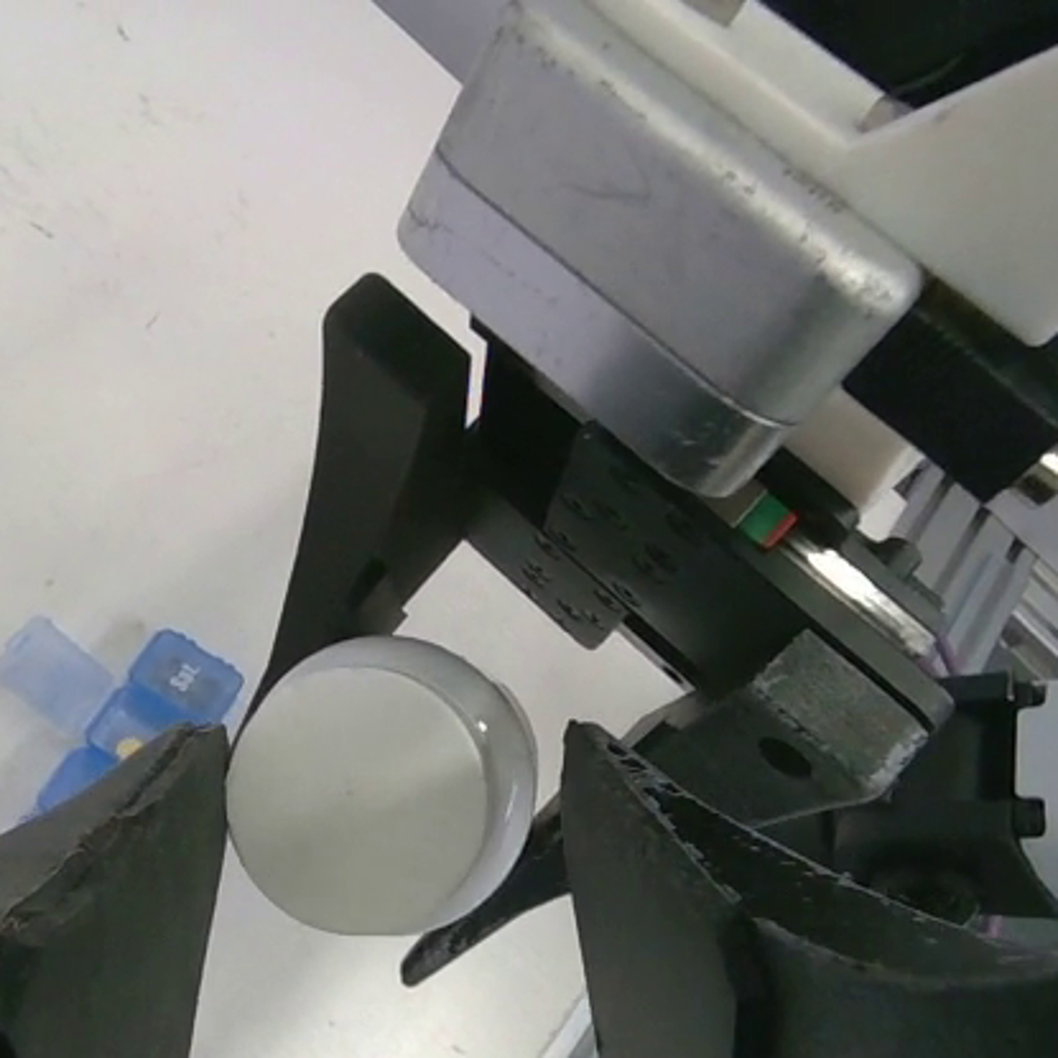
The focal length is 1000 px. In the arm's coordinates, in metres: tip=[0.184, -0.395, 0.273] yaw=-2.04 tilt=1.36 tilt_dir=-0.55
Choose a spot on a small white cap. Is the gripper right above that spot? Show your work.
Small white cap: pixel (381, 783)
Spot straight below the gripper: (391, 742)
Error right in the picture: about -0.002 m
Error up in the picture: about -0.007 m
Picture right, in the arm's axes = (cos(yaw), sin(yaw)) = (cos(-2.04), sin(-2.04)) = (-0.452, -0.892)
Picture up, in the arm's axes = (-sin(yaw), cos(yaw)) = (0.892, -0.452)
Move = error right * picture right + error up * picture up = -0.002 * (-0.452, -0.892) + (-0.007) * (0.892, -0.452) = (-0.005, 0.005) m
Target = tip + move = (0.184, -0.395) + (-0.005, 0.005) = (0.179, -0.390) m
Distance to move = sqrt((-0.005)^2 + 0.005^2) = 0.007 m
Lined up (within 0.02 m)? 0.007 < 0.02, so yes
